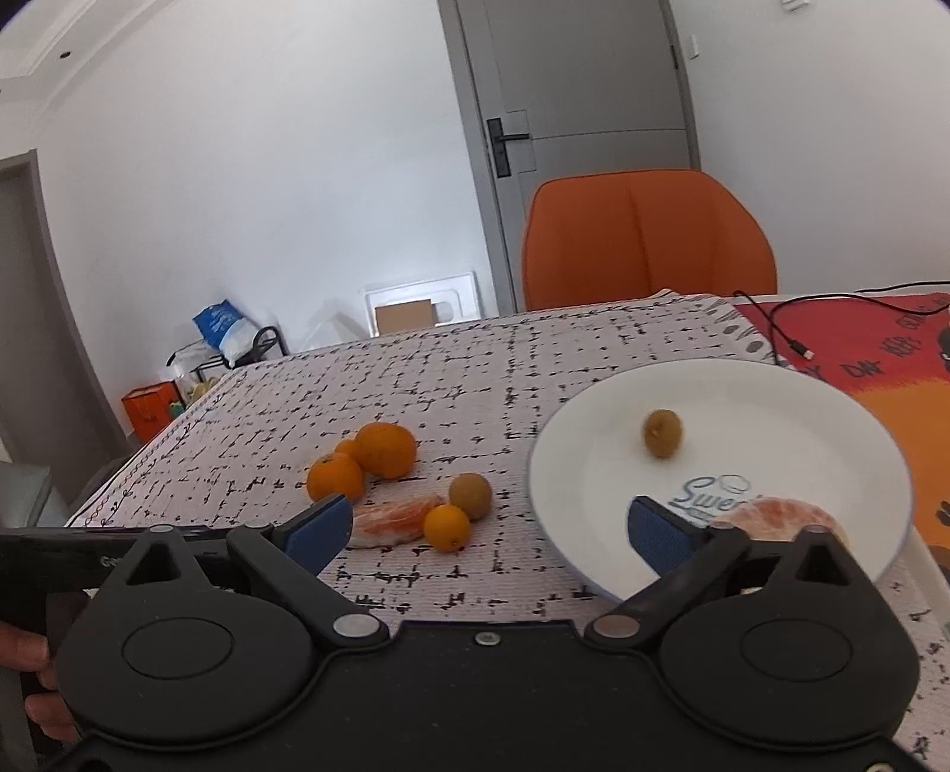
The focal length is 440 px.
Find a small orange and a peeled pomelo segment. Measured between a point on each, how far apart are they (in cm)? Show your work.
Small orange: at (446, 526), depth ≈ 22.0 cm
Peeled pomelo segment: at (763, 518), depth ≈ 16.8 cm
Offset across the image ≈ 14.8 cm
Depth offset = 22.0 - 16.8 = 5.2 cm
Total distance = √(offset across the image² + depth offset²) = √(14.8² + 5.2²) = 15.7 cm
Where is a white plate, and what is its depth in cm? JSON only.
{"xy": [766, 430], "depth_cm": 23.6}
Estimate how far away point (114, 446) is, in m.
1.999
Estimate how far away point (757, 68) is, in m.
0.796
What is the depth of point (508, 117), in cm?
141.3
